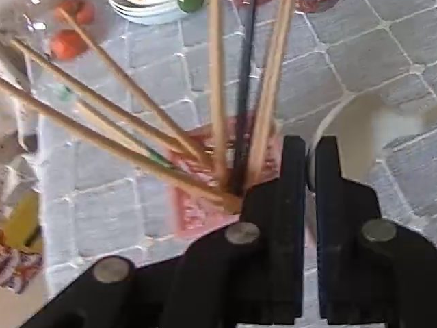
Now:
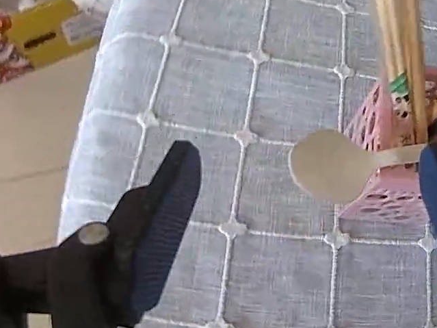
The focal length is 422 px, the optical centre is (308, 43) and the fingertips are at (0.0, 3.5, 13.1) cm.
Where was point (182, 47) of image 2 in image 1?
[81, 196]
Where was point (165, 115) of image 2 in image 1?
[87, 252]
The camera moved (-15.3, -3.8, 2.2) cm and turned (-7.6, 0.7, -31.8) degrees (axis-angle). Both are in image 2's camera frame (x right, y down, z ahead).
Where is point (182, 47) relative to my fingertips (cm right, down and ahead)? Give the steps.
In image 1: (81, 196)
Lens distortion: too large to triangulate
Estimated depth ≈ 32.6 cm
Right of the camera ≈ -10.1 cm
Down from the camera ≈ 0.4 cm
From the fingertips = (right, down, depth) - fingertips = (-10.1, 0.4, 32.6) - (0.0, 3.5, 13.1) = (-10.1, -3.1, 19.5) cm
Between the fingers? no
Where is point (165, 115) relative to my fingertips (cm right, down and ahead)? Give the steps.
In image 1: (87, 252)
Lens distortion: too large to triangulate
Estimated depth ≈ 29.2 cm
Right of the camera ≈ -10.4 cm
Down from the camera ≈ 5.3 cm
From the fingertips = (right, down, depth) - fingertips = (-10.4, 5.3, 29.2) - (0.0, 3.5, 13.1) = (-10.4, 1.8, 16.1) cm
Between the fingers? no
